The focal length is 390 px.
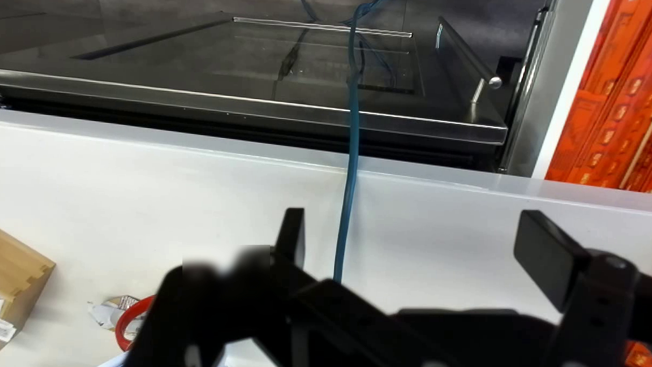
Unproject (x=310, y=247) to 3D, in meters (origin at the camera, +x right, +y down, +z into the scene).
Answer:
(-0.016, 0.069, 0.422)

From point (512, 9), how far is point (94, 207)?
23.49 inches

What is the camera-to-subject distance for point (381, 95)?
1.500 ft

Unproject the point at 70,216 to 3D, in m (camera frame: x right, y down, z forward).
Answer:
(-0.292, 0.037, 0.460)

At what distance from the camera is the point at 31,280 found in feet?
1.560

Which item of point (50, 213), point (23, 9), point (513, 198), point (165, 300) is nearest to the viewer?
point (165, 300)

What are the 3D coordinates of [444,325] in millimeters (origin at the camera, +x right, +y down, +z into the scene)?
(27, 33, 91)

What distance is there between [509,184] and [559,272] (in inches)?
10.37

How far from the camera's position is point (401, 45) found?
0.663 m

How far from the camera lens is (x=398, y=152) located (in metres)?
0.418

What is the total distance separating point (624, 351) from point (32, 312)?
0.688 metres

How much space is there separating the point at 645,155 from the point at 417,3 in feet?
1.263

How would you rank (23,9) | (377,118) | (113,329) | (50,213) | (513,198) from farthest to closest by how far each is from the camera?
(23,9) → (113,329) → (50,213) → (377,118) → (513,198)

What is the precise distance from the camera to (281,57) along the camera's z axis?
658mm

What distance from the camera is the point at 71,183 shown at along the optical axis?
43.6cm

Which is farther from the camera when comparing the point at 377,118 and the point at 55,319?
the point at 55,319

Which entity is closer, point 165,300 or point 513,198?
point 165,300

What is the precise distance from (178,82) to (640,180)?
543 mm

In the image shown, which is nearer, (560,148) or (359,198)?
(359,198)

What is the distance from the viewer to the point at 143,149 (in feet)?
1.310

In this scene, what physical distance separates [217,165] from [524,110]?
1.097ft

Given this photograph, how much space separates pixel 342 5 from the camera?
2.178 ft

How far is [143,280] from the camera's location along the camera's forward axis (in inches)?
19.37
